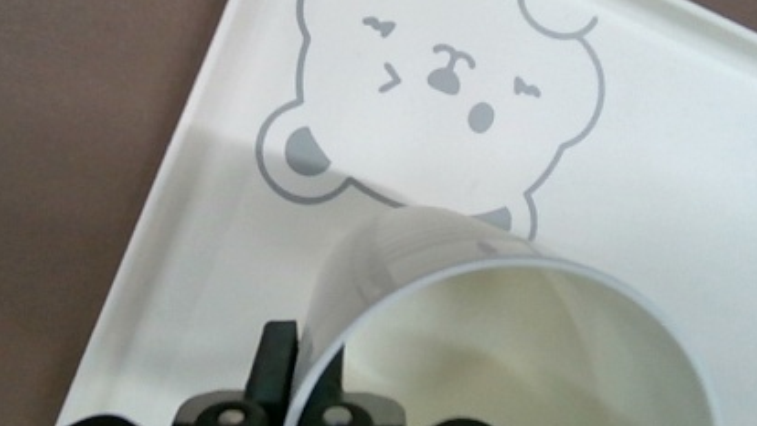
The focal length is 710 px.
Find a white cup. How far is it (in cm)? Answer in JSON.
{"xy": [456, 322], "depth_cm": 20.2}
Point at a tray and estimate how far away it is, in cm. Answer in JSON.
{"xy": [419, 50], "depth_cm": 22.0}
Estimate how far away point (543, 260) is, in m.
0.132
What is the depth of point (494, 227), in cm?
21.2
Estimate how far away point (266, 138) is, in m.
0.216
